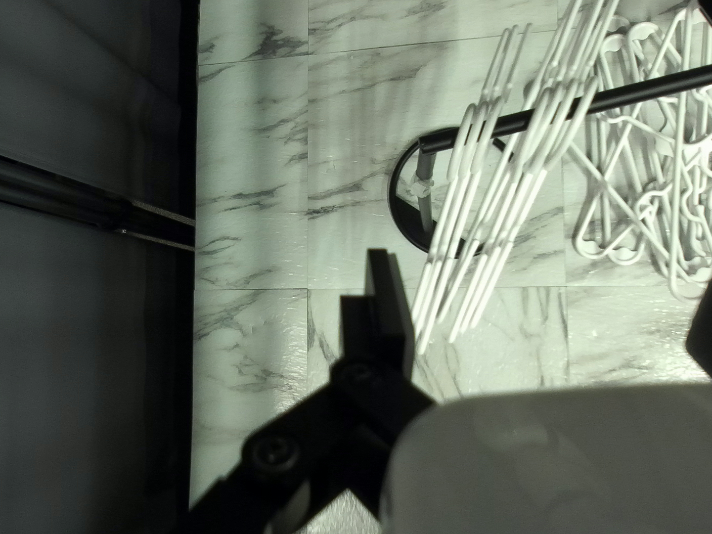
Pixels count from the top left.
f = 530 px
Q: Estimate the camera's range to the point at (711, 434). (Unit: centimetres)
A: 8 cm
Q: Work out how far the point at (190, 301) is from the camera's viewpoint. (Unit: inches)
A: 30 in
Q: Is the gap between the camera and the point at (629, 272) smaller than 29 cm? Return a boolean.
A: False
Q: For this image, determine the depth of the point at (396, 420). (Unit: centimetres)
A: 10 cm
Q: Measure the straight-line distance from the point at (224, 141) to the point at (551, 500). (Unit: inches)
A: 28 in
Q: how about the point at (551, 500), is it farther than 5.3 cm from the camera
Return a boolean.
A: True
